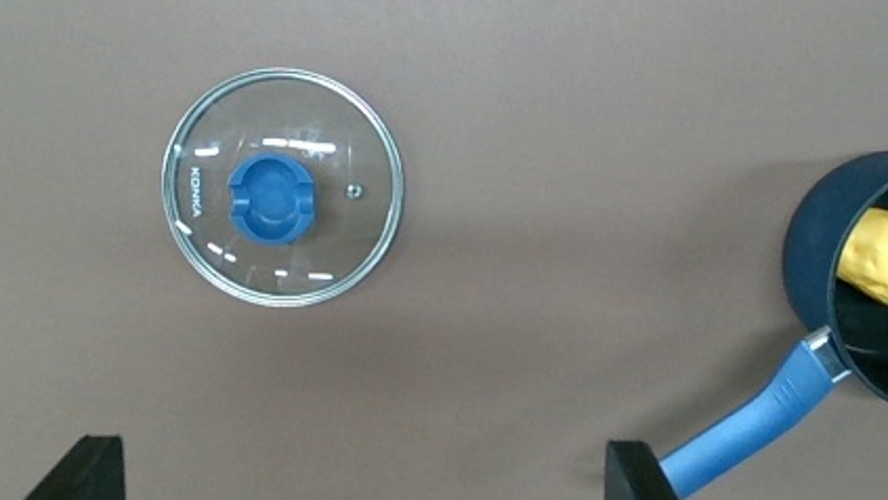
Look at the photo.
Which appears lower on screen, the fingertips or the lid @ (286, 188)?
the fingertips
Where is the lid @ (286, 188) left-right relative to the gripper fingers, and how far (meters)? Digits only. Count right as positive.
-0.08
